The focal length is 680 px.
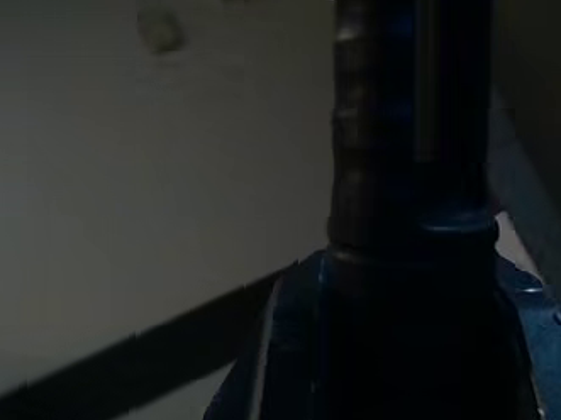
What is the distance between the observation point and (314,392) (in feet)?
0.228

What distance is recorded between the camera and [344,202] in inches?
3.00

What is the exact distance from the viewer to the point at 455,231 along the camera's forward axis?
7.2 cm

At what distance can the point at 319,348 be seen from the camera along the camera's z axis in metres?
0.073
